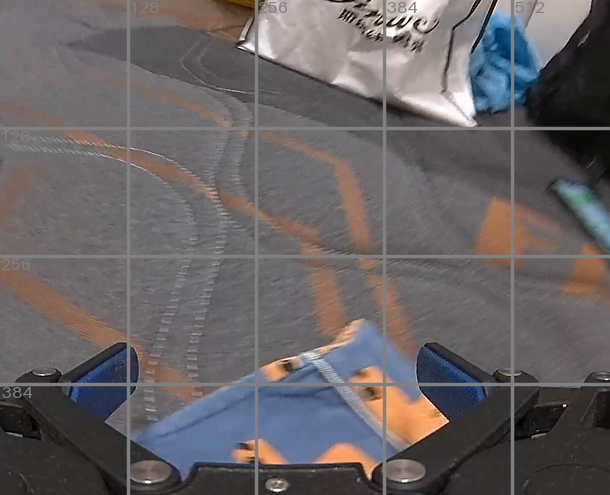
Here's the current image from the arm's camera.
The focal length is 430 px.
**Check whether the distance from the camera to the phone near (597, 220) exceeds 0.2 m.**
Yes

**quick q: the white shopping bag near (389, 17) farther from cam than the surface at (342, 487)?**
Yes

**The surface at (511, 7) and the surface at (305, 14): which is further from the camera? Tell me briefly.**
The surface at (511, 7) is deeper.

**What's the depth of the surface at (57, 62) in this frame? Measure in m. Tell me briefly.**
It's 0.406 m away.

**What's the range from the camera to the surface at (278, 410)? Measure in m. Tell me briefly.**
0.182 m.

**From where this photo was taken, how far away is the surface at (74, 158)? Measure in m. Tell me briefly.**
Close to 0.286 m.

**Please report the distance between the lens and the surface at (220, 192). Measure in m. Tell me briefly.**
About 0.300 m.

